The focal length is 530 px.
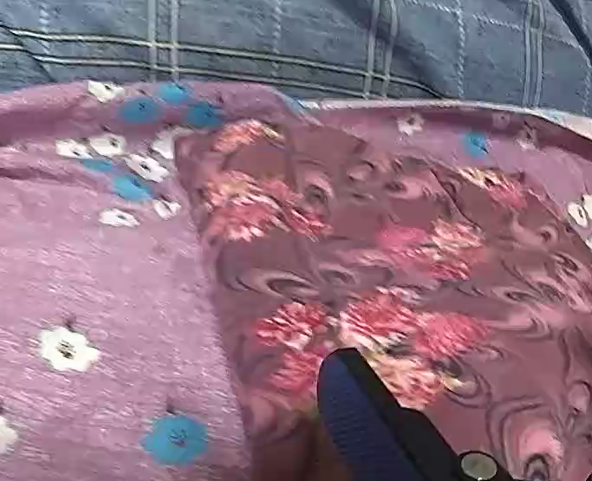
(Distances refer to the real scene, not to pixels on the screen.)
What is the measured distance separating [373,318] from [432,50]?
25.3 cm

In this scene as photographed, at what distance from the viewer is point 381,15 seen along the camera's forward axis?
0.349m

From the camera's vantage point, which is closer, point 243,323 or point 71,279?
point 243,323

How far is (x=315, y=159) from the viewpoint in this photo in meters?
0.282

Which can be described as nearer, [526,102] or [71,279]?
[71,279]

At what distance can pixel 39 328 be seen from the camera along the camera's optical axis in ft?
0.674

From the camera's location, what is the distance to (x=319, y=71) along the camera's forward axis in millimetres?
356

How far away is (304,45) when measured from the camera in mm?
345

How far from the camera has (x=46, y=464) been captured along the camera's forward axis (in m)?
0.158

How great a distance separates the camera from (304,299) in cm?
19.8

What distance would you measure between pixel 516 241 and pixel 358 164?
0.097 m

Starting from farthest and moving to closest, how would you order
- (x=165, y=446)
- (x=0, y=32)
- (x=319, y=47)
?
(x=319, y=47) > (x=0, y=32) > (x=165, y=446)

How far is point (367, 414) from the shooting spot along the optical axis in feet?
0.330

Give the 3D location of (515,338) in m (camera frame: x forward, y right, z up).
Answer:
(0.191, 0.087, -0.037)

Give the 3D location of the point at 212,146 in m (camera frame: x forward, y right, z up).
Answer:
(0.278, -0.044, 0.050)

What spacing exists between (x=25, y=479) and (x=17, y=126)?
21.4cm

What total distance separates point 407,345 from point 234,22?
0.240 metres

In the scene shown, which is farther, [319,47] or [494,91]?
[494,91]

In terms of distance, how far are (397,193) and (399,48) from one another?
0.443 feet

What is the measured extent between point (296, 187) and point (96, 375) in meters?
0.133

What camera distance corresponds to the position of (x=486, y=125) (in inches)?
15.60

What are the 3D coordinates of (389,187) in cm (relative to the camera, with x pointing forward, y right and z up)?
(28.9, 5.2, 2.8)

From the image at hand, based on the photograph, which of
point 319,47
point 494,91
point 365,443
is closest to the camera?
point 365,443
